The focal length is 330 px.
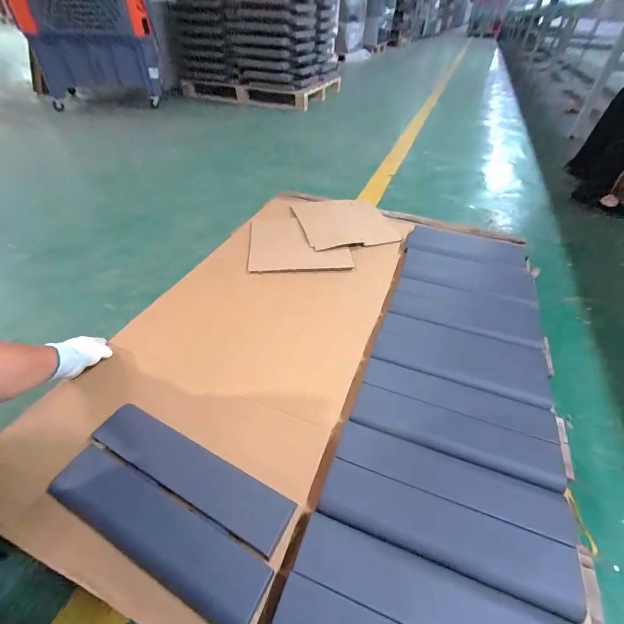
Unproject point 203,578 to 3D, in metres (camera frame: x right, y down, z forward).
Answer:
(-0.128, 0.316, 0.392)

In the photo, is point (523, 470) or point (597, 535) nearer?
point (523, 470)

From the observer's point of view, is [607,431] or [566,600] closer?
[566,600]

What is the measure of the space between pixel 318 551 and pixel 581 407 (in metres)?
0.673

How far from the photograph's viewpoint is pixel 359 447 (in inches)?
20.39

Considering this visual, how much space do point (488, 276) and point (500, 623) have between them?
739 millimetres

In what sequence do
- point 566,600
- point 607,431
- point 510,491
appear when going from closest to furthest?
point 566,600
point 510,491
point 607,431

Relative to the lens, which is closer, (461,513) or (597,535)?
(461,513)

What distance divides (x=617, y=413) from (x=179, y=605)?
3.019 ft

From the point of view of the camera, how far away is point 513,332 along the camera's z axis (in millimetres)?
722

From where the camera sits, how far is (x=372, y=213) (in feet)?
3.866

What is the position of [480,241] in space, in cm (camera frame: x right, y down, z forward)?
(53.6, -22.6, 105.5)

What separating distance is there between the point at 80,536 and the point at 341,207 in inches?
42.83

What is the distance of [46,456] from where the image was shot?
513 millimetres

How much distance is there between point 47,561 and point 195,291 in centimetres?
55.1

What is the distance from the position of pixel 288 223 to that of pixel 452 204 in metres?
0.972

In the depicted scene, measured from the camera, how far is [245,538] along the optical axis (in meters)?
0.425

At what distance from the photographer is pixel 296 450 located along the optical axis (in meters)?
0.562

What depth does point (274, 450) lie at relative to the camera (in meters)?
0.565

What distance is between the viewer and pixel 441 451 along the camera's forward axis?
518mm

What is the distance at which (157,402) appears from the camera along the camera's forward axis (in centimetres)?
59.6

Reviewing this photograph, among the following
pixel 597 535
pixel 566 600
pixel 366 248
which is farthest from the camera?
pixel 366 248

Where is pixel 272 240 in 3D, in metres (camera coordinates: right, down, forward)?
(-0.122, -0.222, 1.026)
